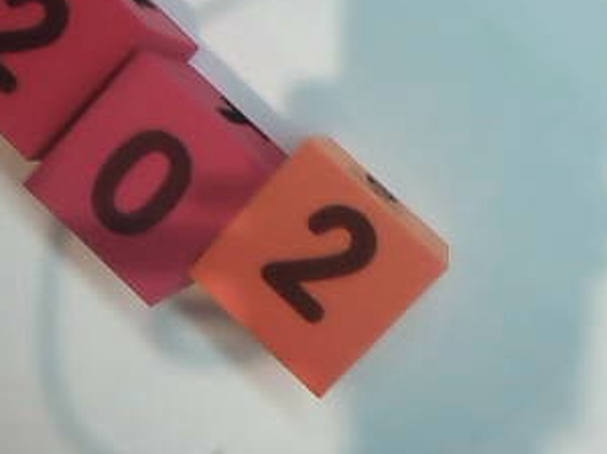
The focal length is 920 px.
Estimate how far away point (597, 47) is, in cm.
28.1
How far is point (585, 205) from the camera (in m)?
0.283
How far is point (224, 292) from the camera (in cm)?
24.7
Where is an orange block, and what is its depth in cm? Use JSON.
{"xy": [323, 260], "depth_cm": 24.3}
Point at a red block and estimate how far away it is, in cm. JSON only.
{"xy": [39, 21], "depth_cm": 25.3}
